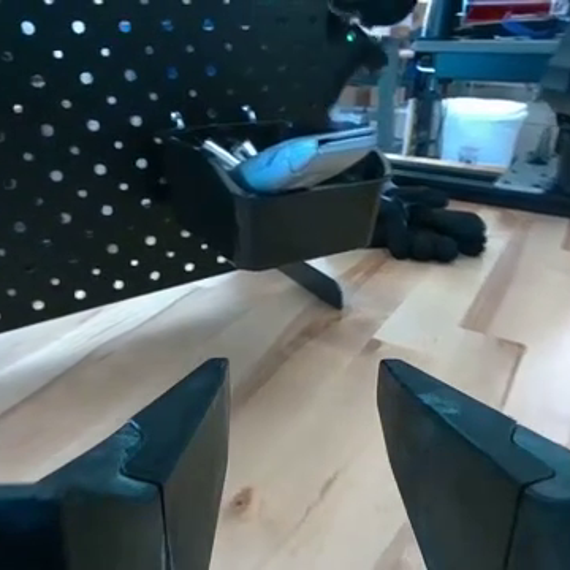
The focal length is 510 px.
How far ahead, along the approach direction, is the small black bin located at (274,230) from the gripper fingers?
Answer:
0.139 m
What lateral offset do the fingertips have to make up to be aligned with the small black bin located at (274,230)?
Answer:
Left by 0.003 m
